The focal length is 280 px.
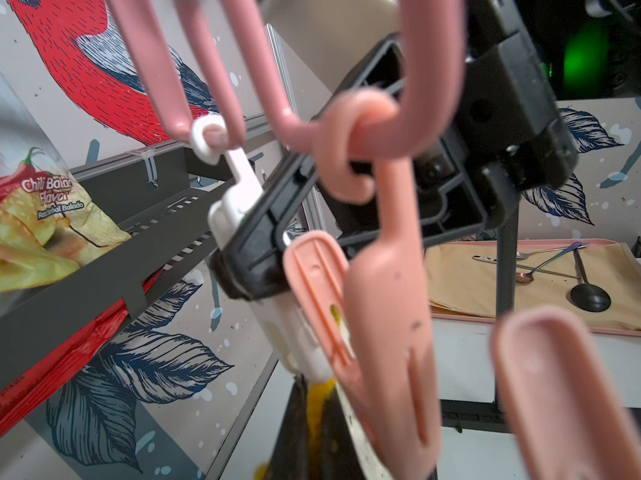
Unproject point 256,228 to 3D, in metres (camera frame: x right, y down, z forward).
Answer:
(-0.017, -0.003, 0.072)

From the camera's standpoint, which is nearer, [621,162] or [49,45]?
[49,45]

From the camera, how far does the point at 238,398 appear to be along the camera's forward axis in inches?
20.35

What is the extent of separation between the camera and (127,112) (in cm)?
37.0

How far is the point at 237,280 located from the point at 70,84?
0.407 meters

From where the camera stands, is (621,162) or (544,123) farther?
(621,162)

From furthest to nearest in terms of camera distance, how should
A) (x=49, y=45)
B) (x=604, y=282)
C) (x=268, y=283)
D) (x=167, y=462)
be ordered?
1. (x=604, y=282)
2. (x=167, y=462)
3. (x=49, y=45)
4. (x=268, y=283)

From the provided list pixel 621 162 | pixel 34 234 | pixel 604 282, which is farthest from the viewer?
pixel 621 162

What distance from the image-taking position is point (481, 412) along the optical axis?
15.04 inches

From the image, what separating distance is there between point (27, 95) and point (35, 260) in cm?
24.8

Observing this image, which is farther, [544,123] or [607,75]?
[607,75]

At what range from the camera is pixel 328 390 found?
0.274ft

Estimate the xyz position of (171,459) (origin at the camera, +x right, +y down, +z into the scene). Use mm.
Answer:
(-216, 296, 395)

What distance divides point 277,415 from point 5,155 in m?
0.462

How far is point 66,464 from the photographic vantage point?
291 millimetres

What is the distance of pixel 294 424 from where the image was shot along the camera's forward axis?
0.244ft

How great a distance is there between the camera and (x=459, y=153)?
91mm

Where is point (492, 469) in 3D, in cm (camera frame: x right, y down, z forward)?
(20.4, 25.7, 34.5)

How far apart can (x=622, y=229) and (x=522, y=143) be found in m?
0.802

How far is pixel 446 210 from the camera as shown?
9.5 centimetres

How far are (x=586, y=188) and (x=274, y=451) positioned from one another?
811 millimetres

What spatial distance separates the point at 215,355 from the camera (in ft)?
1.625

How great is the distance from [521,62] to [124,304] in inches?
9.87
